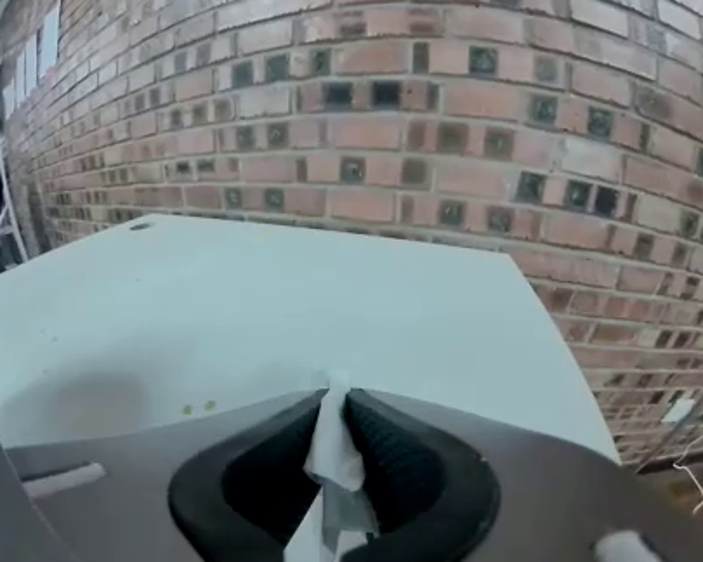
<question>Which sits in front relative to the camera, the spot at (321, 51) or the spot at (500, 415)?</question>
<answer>spot at (500, 415)</answer>
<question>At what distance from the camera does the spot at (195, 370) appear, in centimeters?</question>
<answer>16.5</answer>
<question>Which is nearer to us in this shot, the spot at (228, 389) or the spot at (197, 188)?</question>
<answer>spot at (228, 389)</answer>
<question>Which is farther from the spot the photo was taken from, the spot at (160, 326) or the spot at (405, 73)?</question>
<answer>spot at (405, 73)</answer>
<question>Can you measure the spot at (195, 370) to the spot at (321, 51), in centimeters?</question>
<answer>46.7</answer>
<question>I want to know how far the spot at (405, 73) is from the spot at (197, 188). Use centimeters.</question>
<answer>47.7</answer>
